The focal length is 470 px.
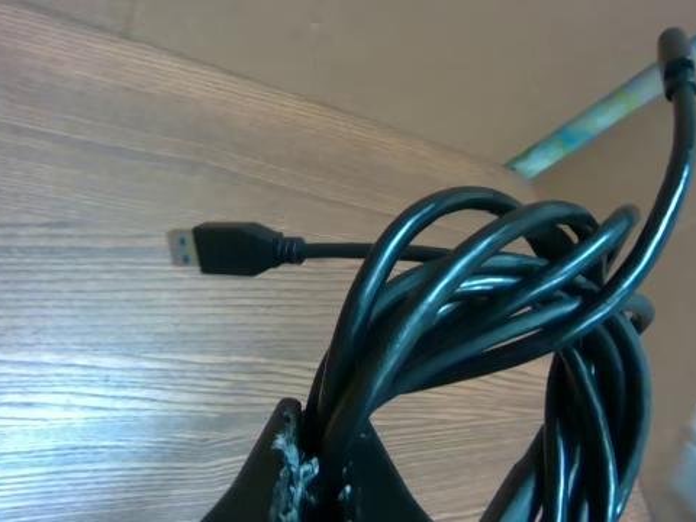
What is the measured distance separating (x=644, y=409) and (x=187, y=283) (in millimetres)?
409

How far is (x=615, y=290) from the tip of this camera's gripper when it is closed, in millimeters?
64

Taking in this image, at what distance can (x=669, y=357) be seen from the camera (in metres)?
0.69

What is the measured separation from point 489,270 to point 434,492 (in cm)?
48.0

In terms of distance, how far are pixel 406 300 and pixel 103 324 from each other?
37.8 centimetres

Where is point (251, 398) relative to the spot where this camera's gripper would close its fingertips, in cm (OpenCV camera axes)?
(-8.6, 9.4, 34.1)

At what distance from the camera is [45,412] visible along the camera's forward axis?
13.51 inches

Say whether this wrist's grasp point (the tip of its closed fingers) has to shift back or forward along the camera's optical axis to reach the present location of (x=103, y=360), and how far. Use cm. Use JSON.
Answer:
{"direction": "forward", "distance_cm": 28.5}

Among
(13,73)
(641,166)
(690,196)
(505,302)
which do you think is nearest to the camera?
(505,302)

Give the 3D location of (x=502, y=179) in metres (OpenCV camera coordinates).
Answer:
(0.282, -0.150, 0.873)

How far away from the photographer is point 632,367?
0.11 m

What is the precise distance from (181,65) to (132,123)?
12.0 centimetres

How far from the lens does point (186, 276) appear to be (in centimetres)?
45.2

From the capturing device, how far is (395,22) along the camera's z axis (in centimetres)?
58.0

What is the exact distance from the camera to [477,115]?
0.75 meters

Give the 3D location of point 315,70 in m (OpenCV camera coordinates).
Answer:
(-0.044, -0.253, 0.623)

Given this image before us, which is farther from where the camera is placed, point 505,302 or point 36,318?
point 36,318

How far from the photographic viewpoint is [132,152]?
18.78 inches

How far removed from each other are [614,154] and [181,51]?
0.70 metres

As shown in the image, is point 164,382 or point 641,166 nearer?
point 164,382

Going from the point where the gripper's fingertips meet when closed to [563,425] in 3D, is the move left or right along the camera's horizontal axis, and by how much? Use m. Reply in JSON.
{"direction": "right", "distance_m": 0.055}

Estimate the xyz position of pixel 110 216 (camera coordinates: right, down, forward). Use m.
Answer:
(-0.224, -0.042, 0.436)

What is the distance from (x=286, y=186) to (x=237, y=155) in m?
0.07

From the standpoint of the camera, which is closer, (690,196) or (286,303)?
(286,303)

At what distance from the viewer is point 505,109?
754mm

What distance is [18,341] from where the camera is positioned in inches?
13.87

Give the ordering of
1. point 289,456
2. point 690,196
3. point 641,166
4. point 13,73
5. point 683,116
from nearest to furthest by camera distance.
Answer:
point 289,456 < point 683,116 < point 13,73 < point 690,196 < point 641,166
